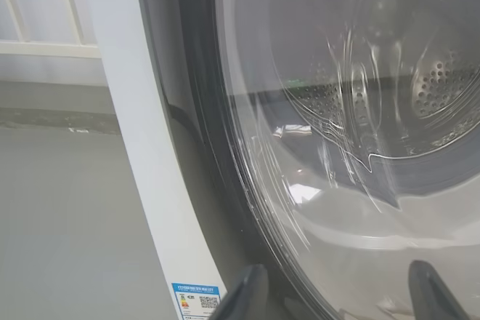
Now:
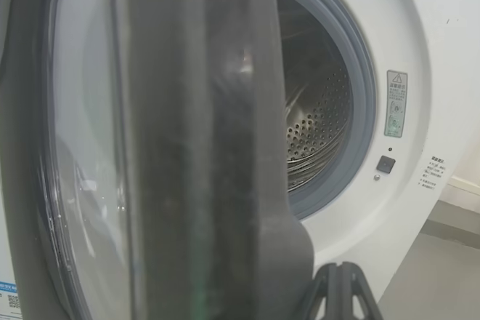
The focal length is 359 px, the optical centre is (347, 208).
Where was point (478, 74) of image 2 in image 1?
out of view
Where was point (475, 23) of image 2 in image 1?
out of view
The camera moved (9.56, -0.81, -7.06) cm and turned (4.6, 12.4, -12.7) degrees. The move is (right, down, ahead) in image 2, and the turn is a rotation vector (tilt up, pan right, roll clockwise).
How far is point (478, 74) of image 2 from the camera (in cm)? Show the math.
Same point in image 1: out of view, so can't triangulate
Depth ≈ 40.9 cm
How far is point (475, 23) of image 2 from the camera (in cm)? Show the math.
Same point in image 1: out of view, so can't triangulate
Depth ≈ 38.3 cm
